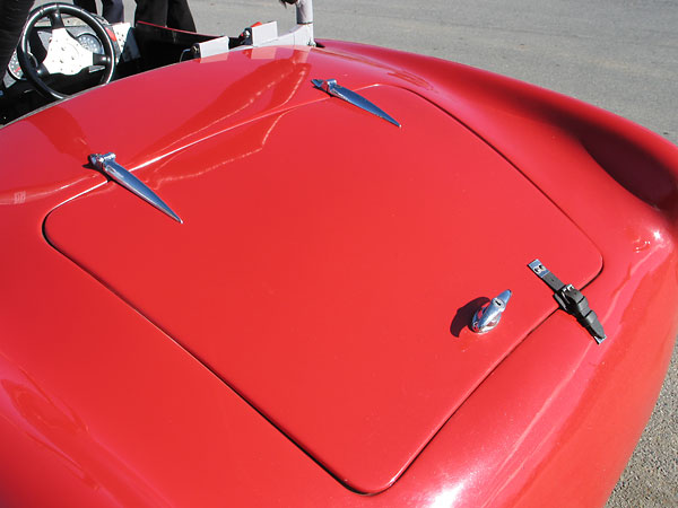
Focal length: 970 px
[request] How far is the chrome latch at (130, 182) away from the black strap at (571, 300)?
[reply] 65.5 centimetres
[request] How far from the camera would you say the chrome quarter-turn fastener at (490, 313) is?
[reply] 129.4 centimetres
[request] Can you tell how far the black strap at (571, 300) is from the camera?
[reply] 137.1 centimetres
